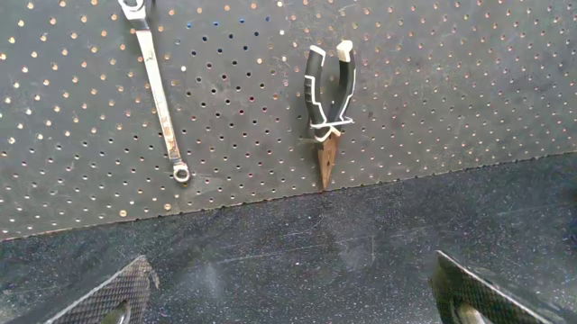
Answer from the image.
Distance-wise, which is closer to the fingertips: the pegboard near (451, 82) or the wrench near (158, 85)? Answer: wrench
